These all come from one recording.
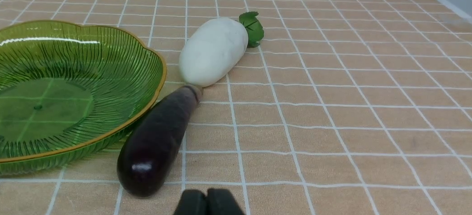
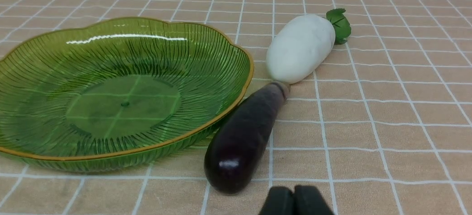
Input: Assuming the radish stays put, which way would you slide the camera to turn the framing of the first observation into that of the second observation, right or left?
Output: Left.
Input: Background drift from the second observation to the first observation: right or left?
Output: Left.
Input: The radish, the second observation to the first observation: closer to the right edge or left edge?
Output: Left edge.
